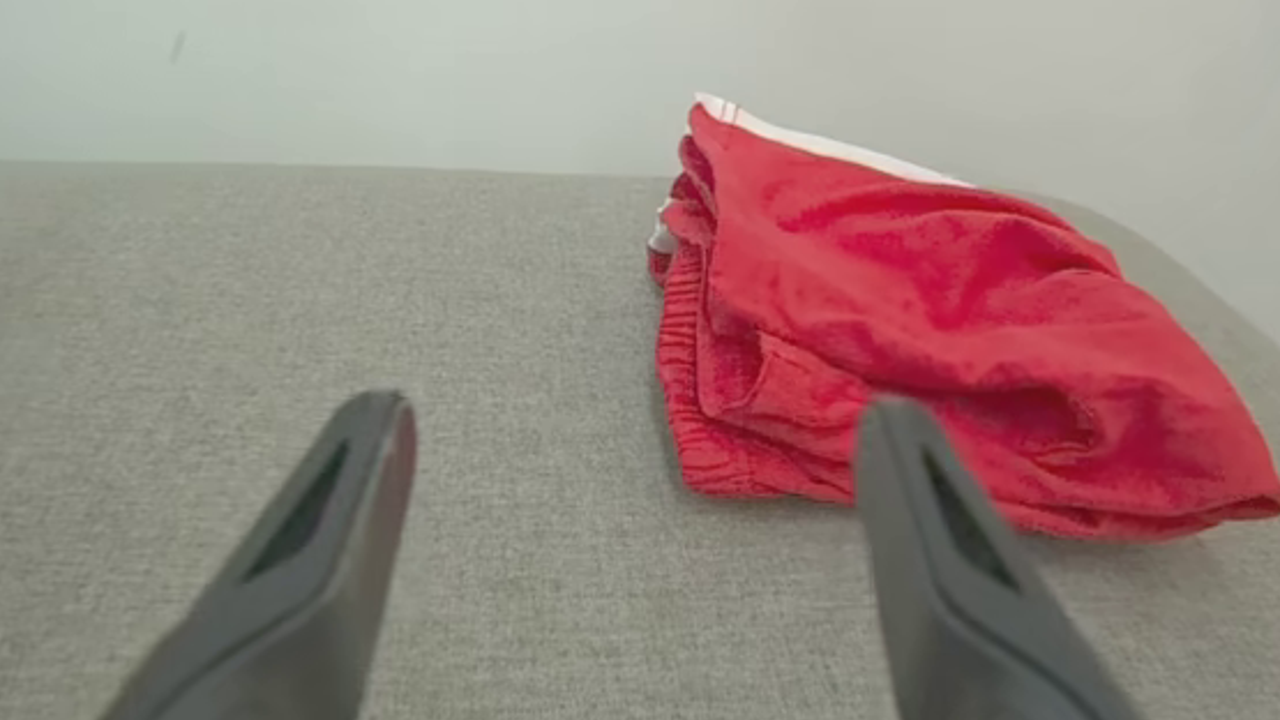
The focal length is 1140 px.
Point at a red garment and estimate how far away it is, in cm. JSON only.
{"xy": [992, 282], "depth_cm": 33.2}
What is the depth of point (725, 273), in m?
0.272
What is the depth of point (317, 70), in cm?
60.6
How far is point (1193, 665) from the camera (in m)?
0.254
